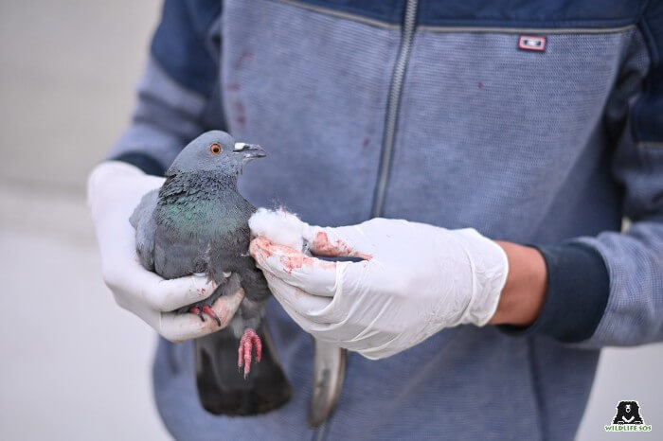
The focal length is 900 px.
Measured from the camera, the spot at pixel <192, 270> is 26 inches away.
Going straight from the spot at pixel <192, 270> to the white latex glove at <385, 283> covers 6 inches.
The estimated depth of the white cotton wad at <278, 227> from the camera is 25 inches.
